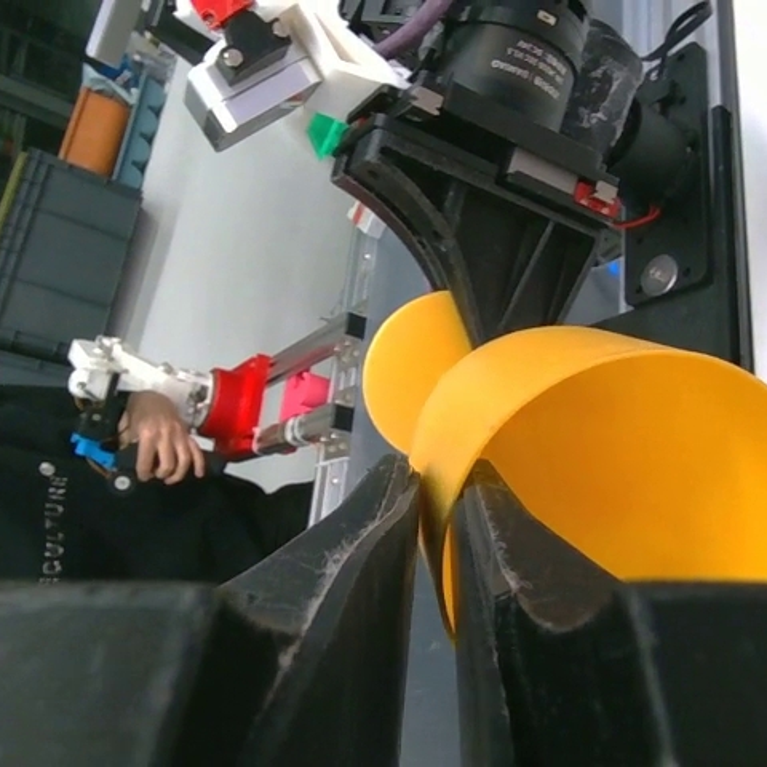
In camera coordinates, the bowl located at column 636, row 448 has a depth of 16.9 centimeters.
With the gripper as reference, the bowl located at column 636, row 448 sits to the right.
